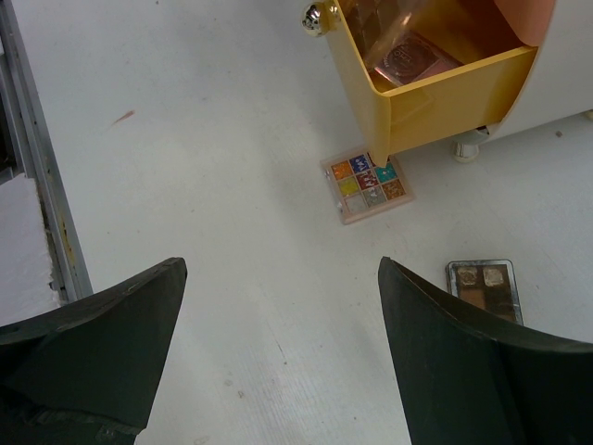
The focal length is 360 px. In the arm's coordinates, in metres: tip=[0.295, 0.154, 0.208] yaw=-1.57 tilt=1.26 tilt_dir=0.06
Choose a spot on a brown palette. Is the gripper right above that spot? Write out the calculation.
Brown palette: pixel (482, 286)
Going straight down, the gripper lands at: (327, 322)
Error right in the image ≈ 0.131 m
Error up in the image ≈ 0.027 m
Image right, in the arm's axes = (cos(yaw), sin(yaw)) = (cos(-1.57), sin(-1.57)) = (0.001, -1.000)
Image up, in the arm's axes = (-sin(yaw), cos(yaw)) = (1.000, 0.001)
Move = error right × image right + error up × image up = 0.131 × (0.001, -1.000) + 0.027 × (1.000, 0.001) = (0.027, -0.131) m
New position = tip + move = (0.295, 0.154) + (0.027, -0.131) = (0.322, 0.023) m
Length of the move = √(0.027² + (-0.131)²) = 0.134 m
Lined up (within 0.02 m)? 0.134 ≥ 0.02, so no
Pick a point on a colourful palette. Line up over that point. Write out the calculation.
Colourful palette: pixel (368, 185)
Going straight down, the gripper lands at: (327, 322)
Error right in the image ≈ 0.043 m
Error up in the image ≈ 0.128 m
Image right, in the arm's axes = (cos(yaw), sin(yaw)) = (cos(-1.57), sin(-1.57)) = (0.001, -1.000)
Image up, in the arm's axes = (-sin(yaw), cos(yaw)) = (1.000, 0.001)
Move = error right × image right + error up × image up = 0.043 × (0.001, -1.000) + 0.128 × (1.000, 0.001) = (0.128, -0.043) m
New position = tip + move = (0.295, 0.154) + (0.128, -0.043) = (0.423, 0.111) m
Length of the move = √(0.128² + (-0.043)²) = 0.135 m
Lined up before the move (within 0.02 m)? 0.135 ≥ 0.02, so no
